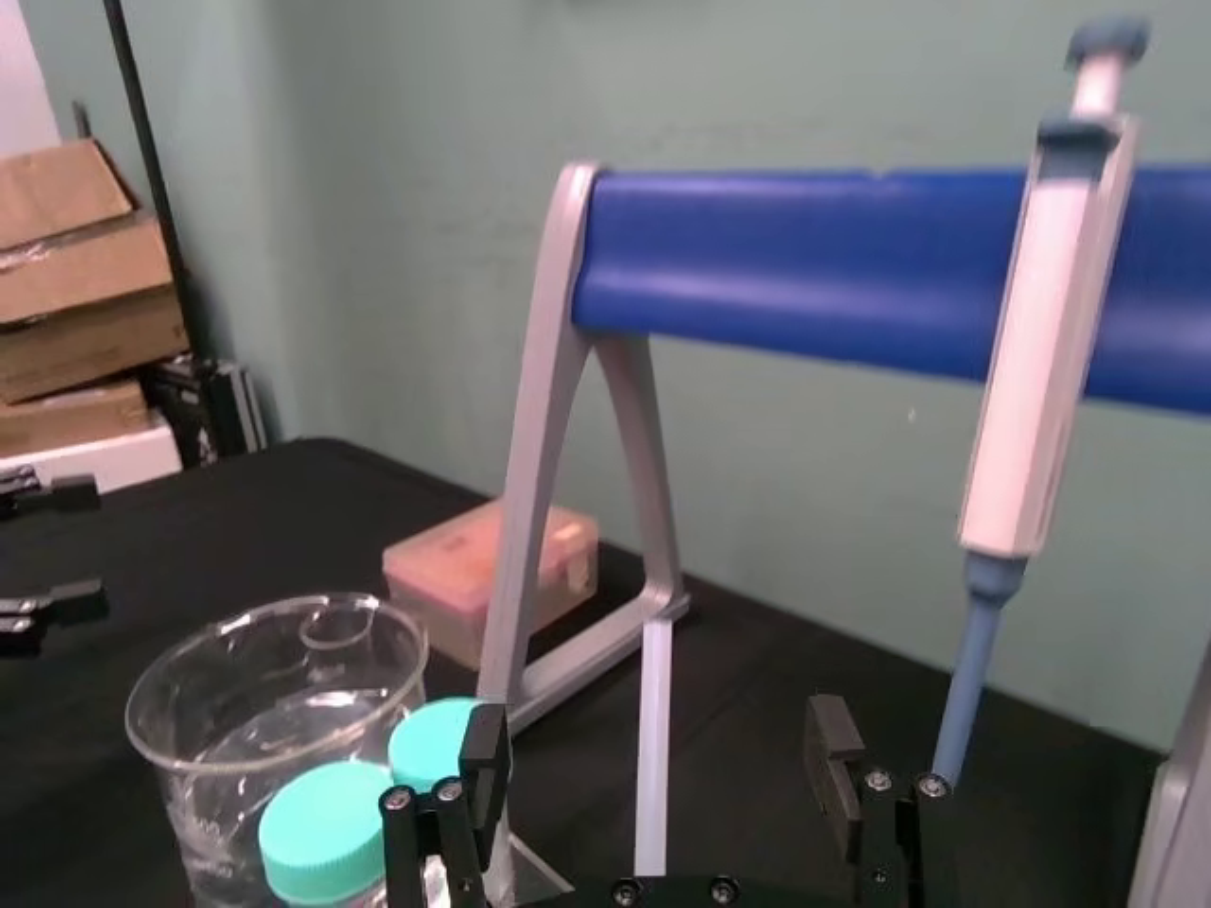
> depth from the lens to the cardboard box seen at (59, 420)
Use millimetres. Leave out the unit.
1494
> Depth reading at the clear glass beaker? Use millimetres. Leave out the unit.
280
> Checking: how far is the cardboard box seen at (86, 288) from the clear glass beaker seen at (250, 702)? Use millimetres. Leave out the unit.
1623
